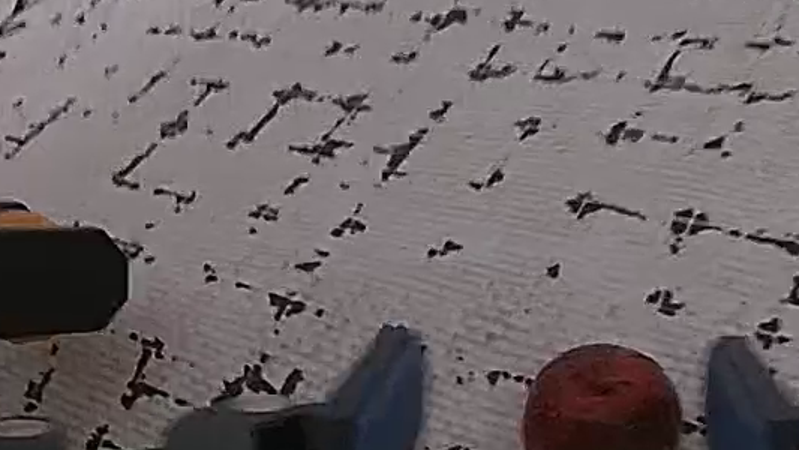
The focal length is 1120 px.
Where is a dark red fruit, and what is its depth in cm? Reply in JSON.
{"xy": [600, 422], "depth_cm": 16.5}
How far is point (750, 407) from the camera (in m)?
0.104
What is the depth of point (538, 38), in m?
0.280
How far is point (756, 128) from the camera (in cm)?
23.6
